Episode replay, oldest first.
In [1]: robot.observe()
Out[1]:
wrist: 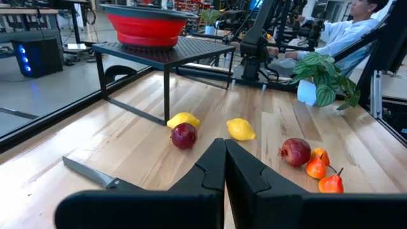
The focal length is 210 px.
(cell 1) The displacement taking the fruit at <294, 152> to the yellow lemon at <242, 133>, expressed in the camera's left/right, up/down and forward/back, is 3.2 inches left, 1.1 inches up and 2.2 inches forward.
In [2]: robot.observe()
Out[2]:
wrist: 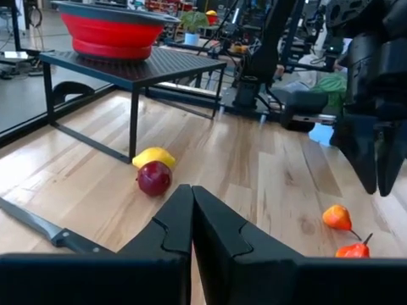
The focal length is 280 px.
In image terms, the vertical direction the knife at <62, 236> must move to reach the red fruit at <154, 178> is up.
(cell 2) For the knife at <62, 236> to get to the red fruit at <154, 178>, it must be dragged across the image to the right.
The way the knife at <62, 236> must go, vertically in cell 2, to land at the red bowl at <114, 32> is up.
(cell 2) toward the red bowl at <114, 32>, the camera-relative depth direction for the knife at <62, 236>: farther
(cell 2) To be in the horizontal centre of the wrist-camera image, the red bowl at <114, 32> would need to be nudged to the right.
